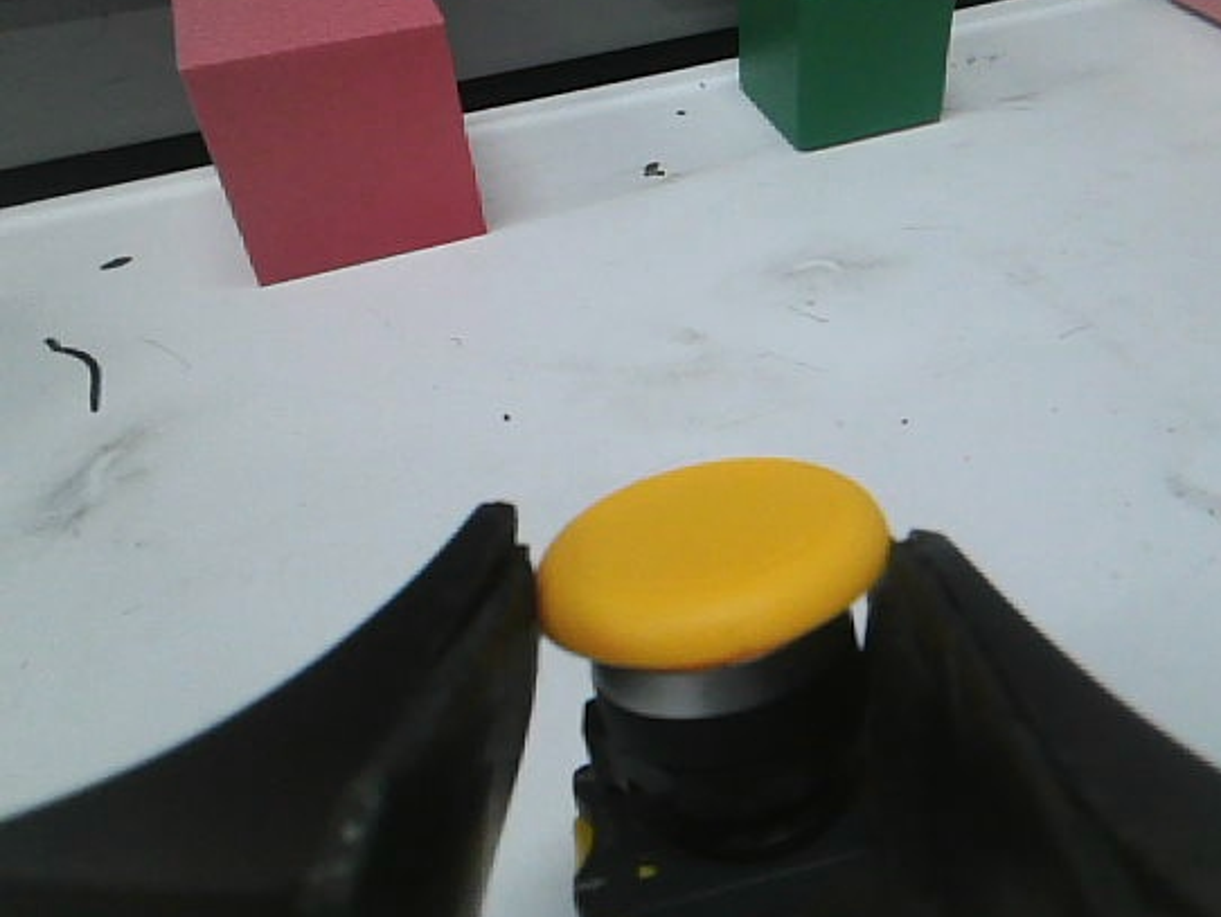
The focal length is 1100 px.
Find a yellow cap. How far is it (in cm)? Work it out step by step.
Location: (703, 566)
Edge pixels: (539, 599), (886, 530)
Apparent size = sqrt((886 - 539)^2 + (599 - 530)^2) = 354 px
True size ≈ 3.6 cm
Depth = focal length * true size / apparent size = 1100 * 3.6 / 354 = 11.2 cm
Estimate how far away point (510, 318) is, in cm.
27.1
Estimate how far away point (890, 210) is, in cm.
30.5
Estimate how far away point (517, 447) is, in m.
0.24
